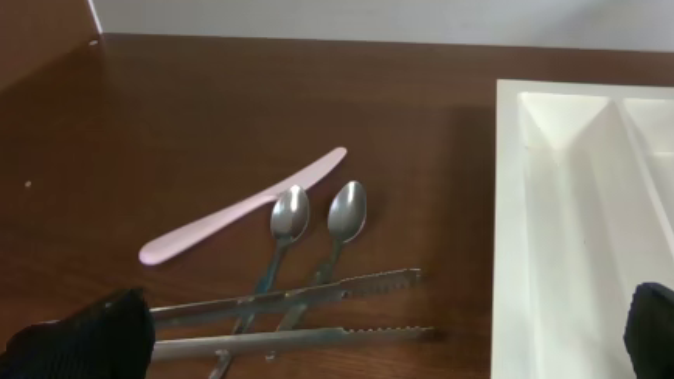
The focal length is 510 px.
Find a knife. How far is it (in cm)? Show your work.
Position in the image: (168, 244)
Opposite edges: (140, 260), (343, 158)
Apparent size = √((343 − 140)² + (260 − 158)²) = 227 px
Physical size ≈ 16.6 cm
Distance = focal length × physical size ÷ apparent size = 510 × 16.6 ÷ 227 = 37.3 cm
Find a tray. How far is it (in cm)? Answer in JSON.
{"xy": [648, 194], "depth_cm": 30.4}
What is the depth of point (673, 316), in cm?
8.1
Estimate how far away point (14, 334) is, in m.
0.290
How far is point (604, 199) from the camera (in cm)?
37.1
